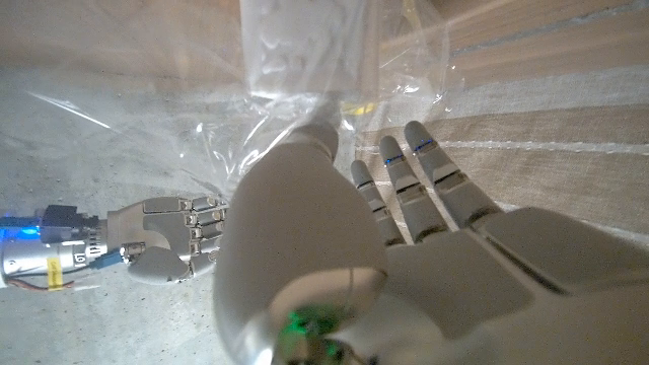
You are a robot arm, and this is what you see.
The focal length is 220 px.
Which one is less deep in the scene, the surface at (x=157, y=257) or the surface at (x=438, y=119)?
surface at (x=157, y=257)
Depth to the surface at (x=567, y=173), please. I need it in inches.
13.5
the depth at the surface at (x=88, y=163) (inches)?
20.2
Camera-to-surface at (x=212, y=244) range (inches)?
12.4
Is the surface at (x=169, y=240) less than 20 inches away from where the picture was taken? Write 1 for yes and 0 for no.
1
